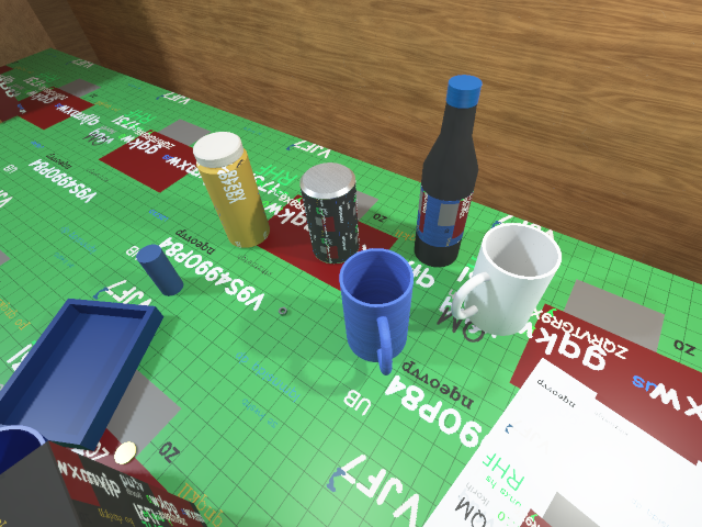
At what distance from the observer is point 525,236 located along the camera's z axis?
0.409m

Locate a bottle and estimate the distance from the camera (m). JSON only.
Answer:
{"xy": [449, 177], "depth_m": 0.399}

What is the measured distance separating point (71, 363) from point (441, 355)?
0.425 meters

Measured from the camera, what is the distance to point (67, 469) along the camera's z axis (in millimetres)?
191

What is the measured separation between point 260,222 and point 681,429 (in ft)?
1.693

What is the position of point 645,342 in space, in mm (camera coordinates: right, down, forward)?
(327, 87, 424)

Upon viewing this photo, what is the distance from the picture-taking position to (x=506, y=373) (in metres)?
0.410

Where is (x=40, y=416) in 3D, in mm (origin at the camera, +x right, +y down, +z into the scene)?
(-329, 162, 405)

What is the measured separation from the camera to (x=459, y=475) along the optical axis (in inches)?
13.80

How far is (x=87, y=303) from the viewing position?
471 mm

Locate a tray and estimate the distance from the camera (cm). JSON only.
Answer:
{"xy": [79, 371], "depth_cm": 43.6}

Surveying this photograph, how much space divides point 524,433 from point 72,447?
0.446m

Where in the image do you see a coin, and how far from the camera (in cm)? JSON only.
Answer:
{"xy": [125, 452], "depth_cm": 37.8}

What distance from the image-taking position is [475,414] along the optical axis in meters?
0.385

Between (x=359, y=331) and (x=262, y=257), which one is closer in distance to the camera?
(x=359, y=331)

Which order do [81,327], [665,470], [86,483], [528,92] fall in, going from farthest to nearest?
[528,92], [81,327], [665,470], [86,483]

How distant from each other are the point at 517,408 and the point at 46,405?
497mm

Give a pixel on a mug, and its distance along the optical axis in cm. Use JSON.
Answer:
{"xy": [505, 290], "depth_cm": 37.9}

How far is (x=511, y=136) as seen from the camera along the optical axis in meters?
0.605

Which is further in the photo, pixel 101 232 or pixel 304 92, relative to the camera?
pixel 304 92

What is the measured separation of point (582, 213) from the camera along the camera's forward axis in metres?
0.620
